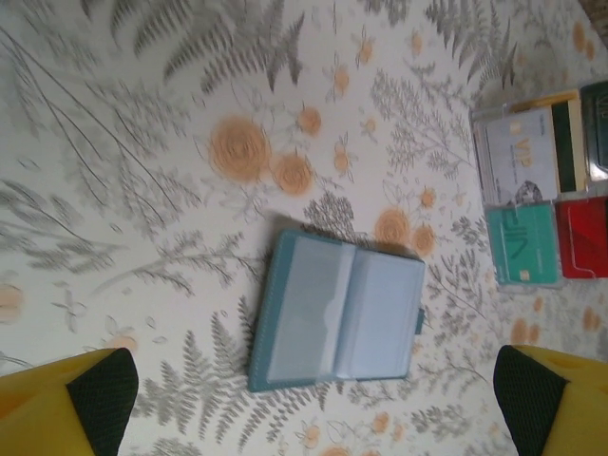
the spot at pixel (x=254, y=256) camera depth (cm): 23.8
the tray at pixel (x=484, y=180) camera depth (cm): 37.3
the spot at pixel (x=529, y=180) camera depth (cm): 35.4
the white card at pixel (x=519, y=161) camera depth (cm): 35.2
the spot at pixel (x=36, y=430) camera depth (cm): 6.2
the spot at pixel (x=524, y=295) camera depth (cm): 44.8
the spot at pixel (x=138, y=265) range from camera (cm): 19.8
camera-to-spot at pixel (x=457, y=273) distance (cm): 36.4
